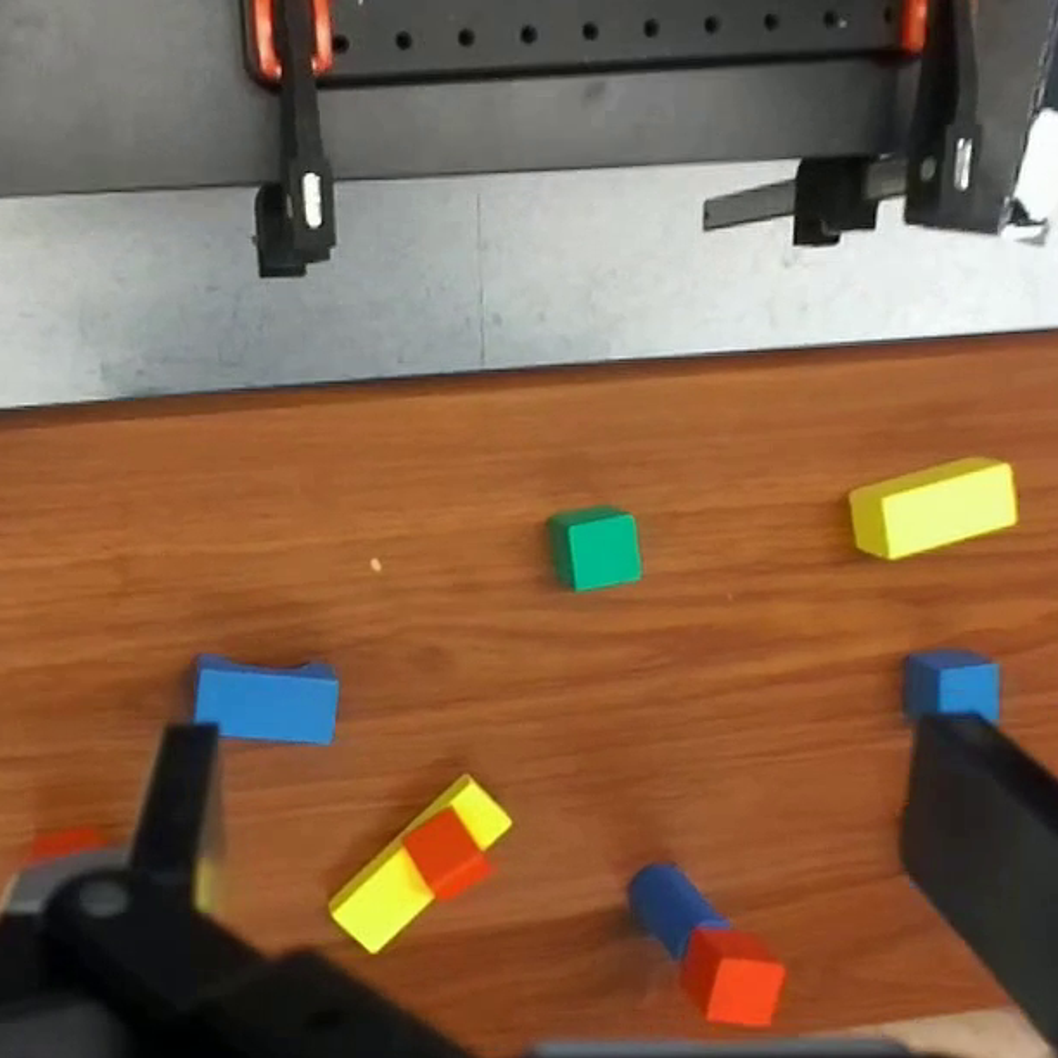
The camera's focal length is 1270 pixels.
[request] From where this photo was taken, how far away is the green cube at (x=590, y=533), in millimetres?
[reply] About 558 mm.
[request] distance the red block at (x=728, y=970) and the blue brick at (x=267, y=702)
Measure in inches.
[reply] About 9.1 in.
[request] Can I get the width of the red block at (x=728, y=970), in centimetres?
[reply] About 4.2 cm.
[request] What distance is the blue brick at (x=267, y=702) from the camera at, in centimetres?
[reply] About 56.1 cm.
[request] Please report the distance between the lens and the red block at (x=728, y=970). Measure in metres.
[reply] About 0.547 m.
